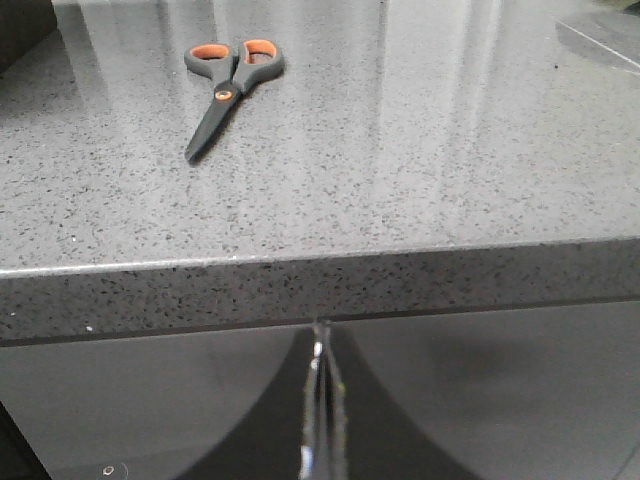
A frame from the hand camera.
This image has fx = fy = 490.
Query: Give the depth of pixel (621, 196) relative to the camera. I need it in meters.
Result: About 0.25 meters.
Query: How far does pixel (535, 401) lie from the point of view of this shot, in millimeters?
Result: Approximately 278 millimeters.
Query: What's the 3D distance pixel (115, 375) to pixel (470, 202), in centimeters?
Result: 20 centimeters
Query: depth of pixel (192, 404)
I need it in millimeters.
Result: Its depth is about 257 millimeters.
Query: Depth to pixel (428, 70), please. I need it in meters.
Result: Around 0.40 meters.
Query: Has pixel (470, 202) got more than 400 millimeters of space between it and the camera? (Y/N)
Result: N
